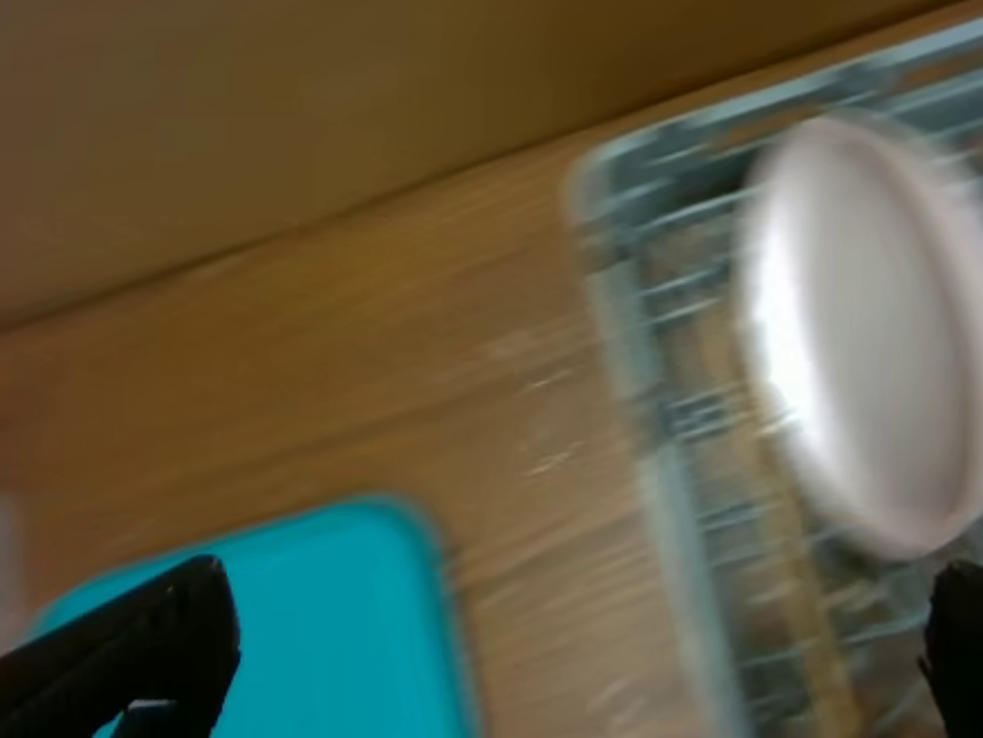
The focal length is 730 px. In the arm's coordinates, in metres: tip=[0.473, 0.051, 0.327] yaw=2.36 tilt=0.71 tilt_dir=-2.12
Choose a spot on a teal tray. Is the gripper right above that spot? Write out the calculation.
Teal tray: pixel (353, 660)
Where the gripper would land: (695, 544)
Offset right in the image ~ -0.215 m
Offset up in the image ~ -0.073 m
Image right, in the arm's axes = (cos(yaw), sin(yaw)) = (cos(2.36), sin(2.36)) = (-0.710, 0.704)
Image up, in the arm's axes = (-sin(yaw), cos(yaw)) = (-0.704, -0.710)
Move = offset right * image right + offset up * image up = -0.215 * (-0.710, 0.704) + (-0.073) * (-0.704, -0.710) = (0.204, -0.100) m
New position = tip + move = (0.473, 0.051) + (0.204, -0.100) = (0.677, -0.049) m
Distance to move = sqrt(0.204**2 + (-0.100)**2) = 0.227 m
Lined up (within 0.02 m)? 0.227 >= 0.02, so no
